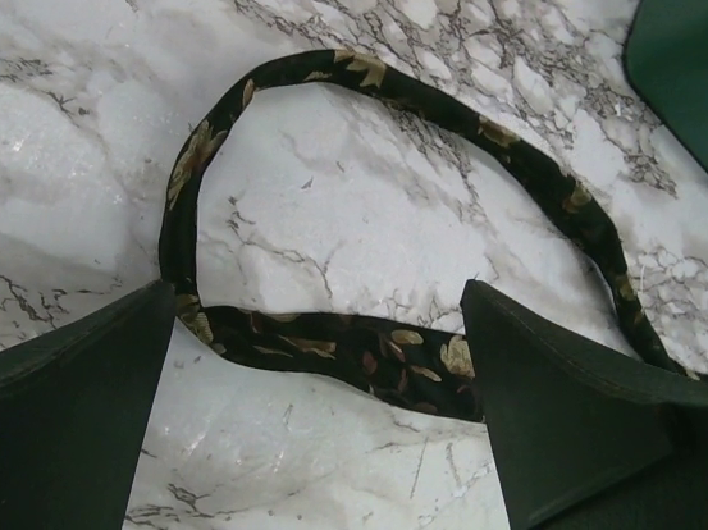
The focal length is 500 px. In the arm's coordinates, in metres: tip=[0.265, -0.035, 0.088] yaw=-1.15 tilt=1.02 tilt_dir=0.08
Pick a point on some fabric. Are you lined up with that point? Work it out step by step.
Fabric: at (418, 369)
Where the gripper would land if lowered vertically: (240, 281)
Offset right in the picture ≈ 0.086 m
Offset up in the picture ≈ -0.044 m
Picture right, in the arm's axes = (cos(yaw), sin(yaw)) = (cos(-1.15), sin(-1.15)) = (0.408, -0.913)
Picture up, in the arm's axes = (-sin(yaw), cos(yaw)) = (0.913, 0.408)
Move = offset right × picture right + offset up × picture up = 0.086 × (0.408, -0.913) + (-0.044) × (0.913, 0.408) = (-0.005, -0.096) m
Target = tip + move = (0.265, -0.035) + (-0.005, -0.096) = (0.260, -0.131) m
Distance to move = √((-0.005)² + (-0.096)²) = 0.096 m
Lined up (within 0.02 m)? 0.096 ≥ 0.02, so no
